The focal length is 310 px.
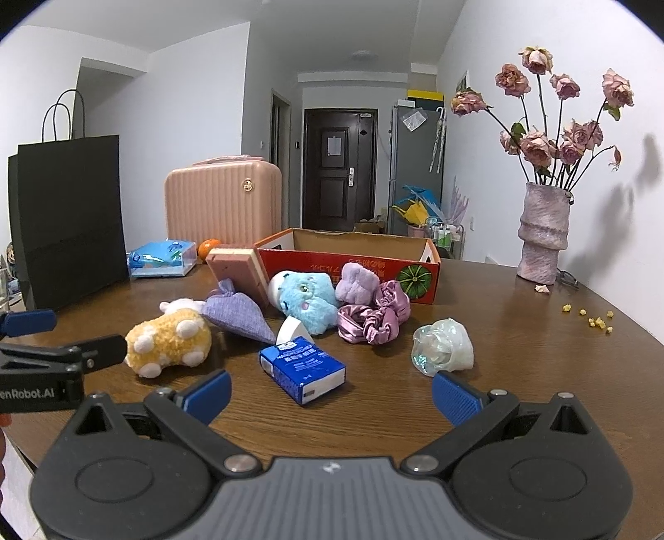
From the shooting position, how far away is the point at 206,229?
725mm

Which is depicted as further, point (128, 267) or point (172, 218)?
point (172, 218)

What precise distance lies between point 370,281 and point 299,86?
4940 millimetres

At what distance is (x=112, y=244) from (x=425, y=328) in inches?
24.64

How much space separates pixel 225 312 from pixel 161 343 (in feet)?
0.27

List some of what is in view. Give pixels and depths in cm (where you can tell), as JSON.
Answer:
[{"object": "red cardboard box", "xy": [311, 261], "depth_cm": 50.2}, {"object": "blue tissue pack", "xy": [303, 370], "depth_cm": 27.1}, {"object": "crumpled clear plastic wad", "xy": [442, 347]}]

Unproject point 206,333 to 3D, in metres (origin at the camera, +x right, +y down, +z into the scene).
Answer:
(-0.134, 0.035, 0.306)

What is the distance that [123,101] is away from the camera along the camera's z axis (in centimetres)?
247.9

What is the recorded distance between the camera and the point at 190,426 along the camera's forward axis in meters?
0.07

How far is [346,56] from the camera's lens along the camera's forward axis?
313.8 centimetres

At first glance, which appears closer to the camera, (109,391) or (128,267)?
(109,391)

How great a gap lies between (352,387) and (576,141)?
0.64 m

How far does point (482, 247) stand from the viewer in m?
1.67

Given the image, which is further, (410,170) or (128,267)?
(410,170)

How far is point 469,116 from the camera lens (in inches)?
70.95

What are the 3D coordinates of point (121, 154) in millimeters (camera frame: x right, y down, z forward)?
(-2516, -1723, 2732)

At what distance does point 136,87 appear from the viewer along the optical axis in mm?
2405

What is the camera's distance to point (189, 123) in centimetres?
254.6
